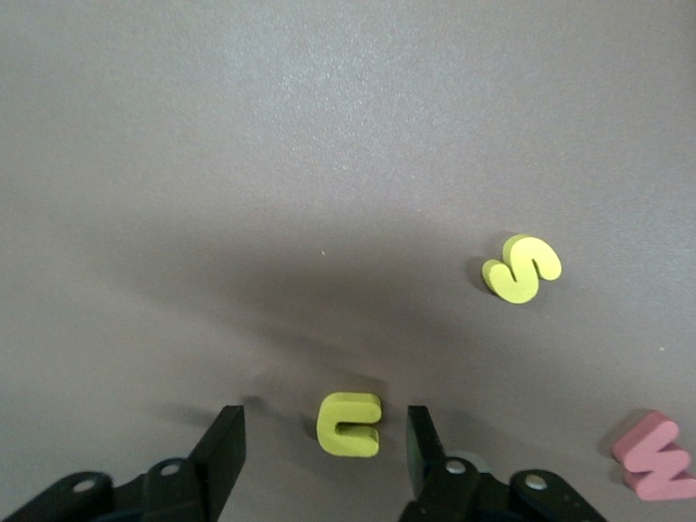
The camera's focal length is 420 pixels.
less depth (the spot at (159,485) vs the spot at (584,308)) = spot at (159,485)
distance camera to the spot at (215,398) (centimetres) = 16.6
the spot at (492,372) or the spot at (170,26) in front = spot at (170,26)
the spot at (365,406) distance from lens (centimetres) = 16.0
the spot at (645,53) depth (centimetres) = 14.1
d(the spot at (645,53), the spot at (215,398)) (centimetres) = 19.8
